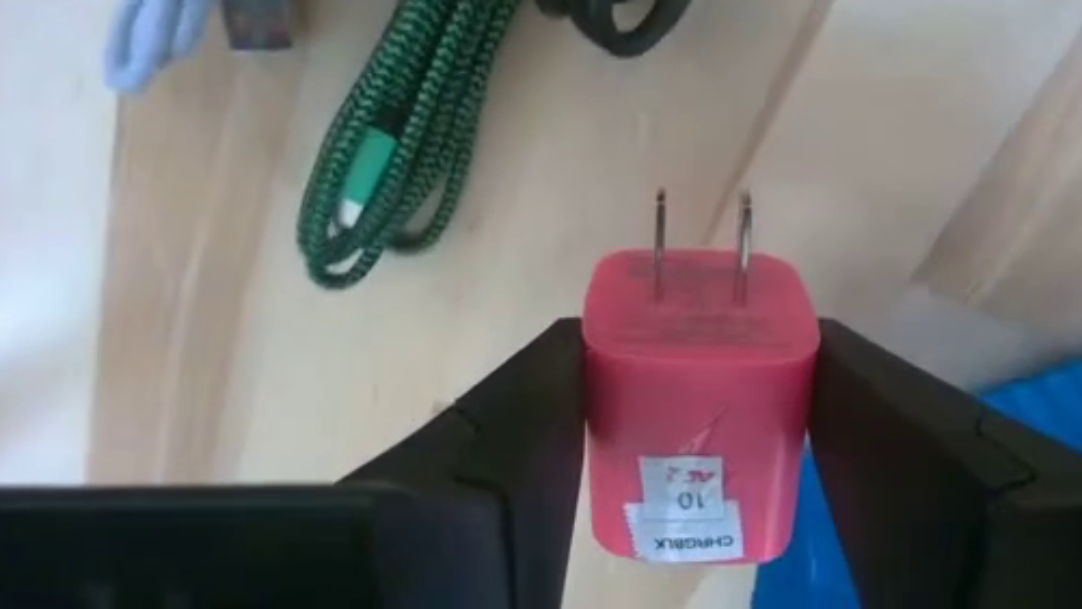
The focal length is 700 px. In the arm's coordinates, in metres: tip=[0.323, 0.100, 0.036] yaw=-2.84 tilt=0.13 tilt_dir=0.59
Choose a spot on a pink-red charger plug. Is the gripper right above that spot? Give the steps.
Pink-red charger plug: pixel (700, 398)
Going straight down, the gripper lands at: (696, 346)
Offset right in the image ~ 0.001 m
Offset up in the image ~ 0.003 m
Image right, in the arm's axes = (cos(yaw), sin(yaw)) = (cos(-2.84), sin(-2.84)) = (-0.955, -0.297)
Image up, in the arm's axes = (-sin(yaw), cos(yaw)) = (0.297, -0.955)
Move = offset right * image right + offset up * image up = 0.001 * (-0.955, -0.297) + 0.003 * (0.297, -0.955) = (0.000, -0.003) m
Goal = tip + move = (0.323, 0.100) + (0.000, -0.003) = (0.323, 0.097) m
Distance to move = sqrt(0.000**2 + (-0.003)**2) = 0.003 m
Lined up (within 0.02 m)? 0.003 < 0.02, so yes
